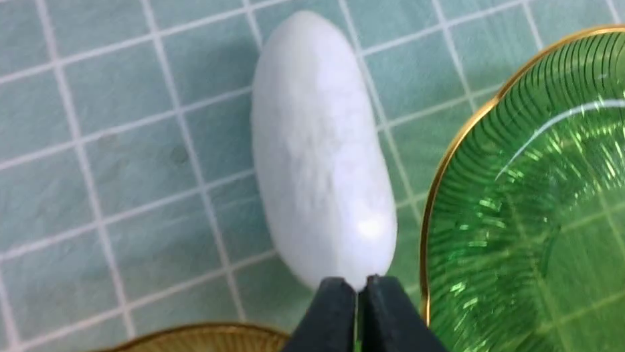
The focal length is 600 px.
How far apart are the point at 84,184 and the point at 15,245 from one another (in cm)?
4.0

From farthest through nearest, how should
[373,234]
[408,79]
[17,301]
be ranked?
1. [408,79]
2. [17,301]
3. [373,234]

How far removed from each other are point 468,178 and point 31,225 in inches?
7.92

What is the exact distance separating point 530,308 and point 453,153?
0.09 m

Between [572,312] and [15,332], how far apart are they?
10.14 inches

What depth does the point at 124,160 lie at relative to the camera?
0.29 meters

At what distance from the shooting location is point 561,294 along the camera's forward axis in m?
0.29

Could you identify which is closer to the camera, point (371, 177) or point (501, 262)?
point (371, 177)

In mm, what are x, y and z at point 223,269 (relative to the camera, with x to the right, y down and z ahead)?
(-41, 44, 285)

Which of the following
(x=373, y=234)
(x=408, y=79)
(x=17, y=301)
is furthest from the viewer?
(x=408, y=79)

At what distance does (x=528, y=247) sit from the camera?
0.29 metres

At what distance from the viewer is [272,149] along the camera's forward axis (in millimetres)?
253

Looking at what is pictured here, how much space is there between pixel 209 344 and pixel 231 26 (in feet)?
0.51

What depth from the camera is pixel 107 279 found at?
0.923 ft

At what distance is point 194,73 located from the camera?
0.30m

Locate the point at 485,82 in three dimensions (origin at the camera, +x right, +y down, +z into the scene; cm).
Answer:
(9.0, -4.9, 31.1)

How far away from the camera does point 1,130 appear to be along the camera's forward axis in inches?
11.46

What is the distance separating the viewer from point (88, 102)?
29.6 cm

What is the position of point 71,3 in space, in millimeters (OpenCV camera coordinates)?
(-117, -84, 304)

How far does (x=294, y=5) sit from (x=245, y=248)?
4.96 inches

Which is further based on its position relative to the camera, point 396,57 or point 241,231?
point 396,57

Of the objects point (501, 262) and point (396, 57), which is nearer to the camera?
point (501, 262)

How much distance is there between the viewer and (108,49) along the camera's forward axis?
30.1cm
